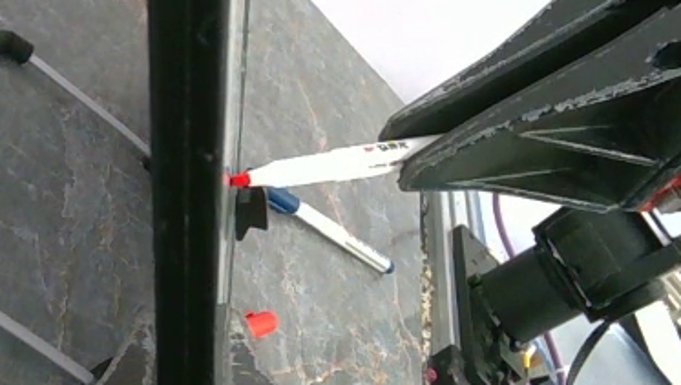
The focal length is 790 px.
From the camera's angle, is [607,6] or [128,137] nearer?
[607,6]

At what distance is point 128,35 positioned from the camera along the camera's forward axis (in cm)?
46.1

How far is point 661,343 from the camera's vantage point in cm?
101.4

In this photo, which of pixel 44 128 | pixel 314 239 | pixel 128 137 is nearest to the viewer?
pixel 44 128

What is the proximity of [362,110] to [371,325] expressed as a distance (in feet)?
0.947

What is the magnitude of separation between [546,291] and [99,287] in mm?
390

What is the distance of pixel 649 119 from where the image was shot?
0.268 m

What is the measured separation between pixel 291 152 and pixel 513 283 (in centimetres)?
20.3

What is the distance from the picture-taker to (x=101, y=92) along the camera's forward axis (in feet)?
1.325

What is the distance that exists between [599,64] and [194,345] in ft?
0.637

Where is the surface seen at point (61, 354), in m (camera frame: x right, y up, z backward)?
(-0.104, -0.060, -0.279)

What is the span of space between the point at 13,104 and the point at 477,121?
0.207 meters

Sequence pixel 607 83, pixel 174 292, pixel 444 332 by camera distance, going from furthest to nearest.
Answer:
pixel 444 332
pixel 607 83
pixel 174 292

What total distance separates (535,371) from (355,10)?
40.2cm

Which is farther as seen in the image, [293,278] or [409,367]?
[409,367]

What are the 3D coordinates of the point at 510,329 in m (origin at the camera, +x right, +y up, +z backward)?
(0.125, -0.105, -0.629)

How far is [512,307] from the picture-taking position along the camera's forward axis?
626 mm

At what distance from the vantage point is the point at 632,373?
3.043 ft

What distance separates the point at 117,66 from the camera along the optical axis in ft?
1.419

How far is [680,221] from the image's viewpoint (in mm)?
582

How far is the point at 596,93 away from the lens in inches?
9.57

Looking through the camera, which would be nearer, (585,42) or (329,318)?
(585,42)

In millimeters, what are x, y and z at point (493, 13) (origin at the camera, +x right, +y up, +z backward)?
(147, 178, -837)
